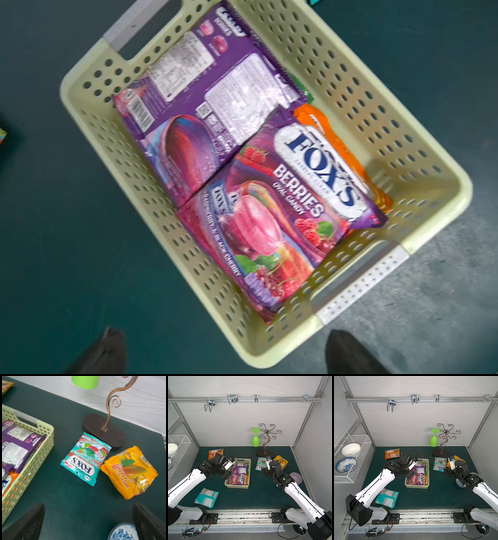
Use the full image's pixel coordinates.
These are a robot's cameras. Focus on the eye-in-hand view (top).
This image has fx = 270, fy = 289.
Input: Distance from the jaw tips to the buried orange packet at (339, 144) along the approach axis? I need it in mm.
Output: 200 millimeters or so.
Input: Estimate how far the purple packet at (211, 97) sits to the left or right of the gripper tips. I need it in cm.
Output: Around 1.4 centimeters to the left.
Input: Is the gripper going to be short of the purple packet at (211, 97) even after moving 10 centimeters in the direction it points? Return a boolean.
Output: True
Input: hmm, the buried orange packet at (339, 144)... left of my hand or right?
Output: Confirmed: right.
